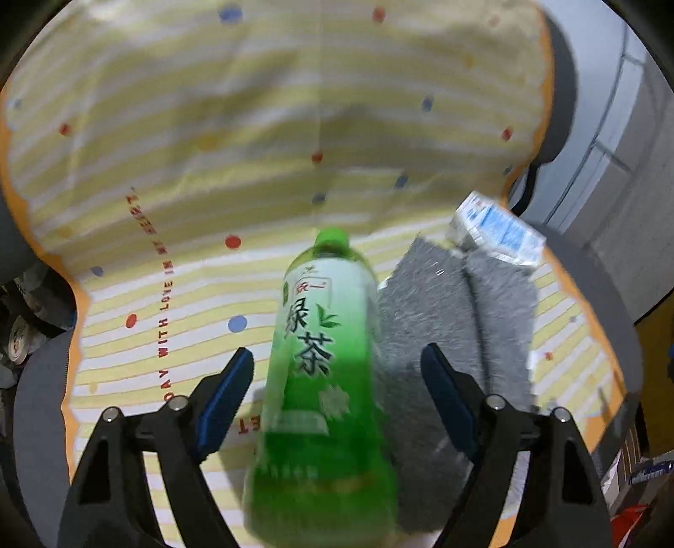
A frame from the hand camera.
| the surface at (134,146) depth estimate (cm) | 12.0 |
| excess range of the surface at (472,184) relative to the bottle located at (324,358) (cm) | 15.2 |
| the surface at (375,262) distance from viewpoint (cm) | 23.2 |
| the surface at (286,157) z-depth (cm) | 17.4 |
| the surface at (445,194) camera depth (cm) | 25.9 |
